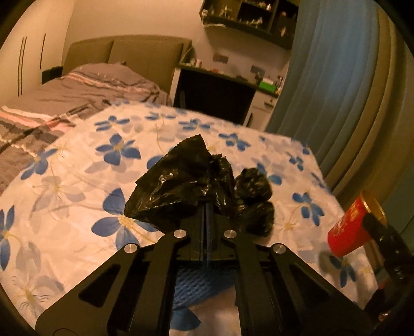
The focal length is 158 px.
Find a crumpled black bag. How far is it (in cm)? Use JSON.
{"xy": [179, 186], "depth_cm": 11.5}
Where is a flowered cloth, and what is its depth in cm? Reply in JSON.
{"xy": [78, 196], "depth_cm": 17.2}
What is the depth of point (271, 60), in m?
1.454
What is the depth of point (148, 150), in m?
0.310
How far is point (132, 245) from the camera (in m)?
0.066
